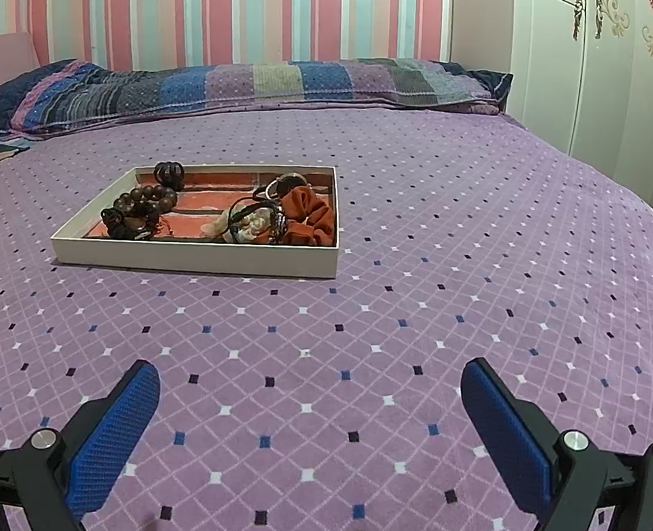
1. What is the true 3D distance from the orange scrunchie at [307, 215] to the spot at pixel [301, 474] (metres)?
about 0.280 m
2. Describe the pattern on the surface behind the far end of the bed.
It has vertical stripes.
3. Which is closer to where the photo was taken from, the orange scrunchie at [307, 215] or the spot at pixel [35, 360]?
the spot at pixel [35, 360]
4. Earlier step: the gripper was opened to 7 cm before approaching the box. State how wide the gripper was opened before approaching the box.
The gripper was opened to 7 cm.
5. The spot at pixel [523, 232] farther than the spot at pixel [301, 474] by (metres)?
about 0.265 m
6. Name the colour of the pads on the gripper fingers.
The pads are blue.
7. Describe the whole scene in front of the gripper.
A shallow open box holding hair ties, beaded jewellery and a scrunchie sits on a bed. Behind it are a folded patchwork-style cover and a striped backdrop, with pale cabinet doors to the right. Two gripper fingers reach in from the lower left and lower right.
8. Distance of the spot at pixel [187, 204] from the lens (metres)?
about 0.494 m
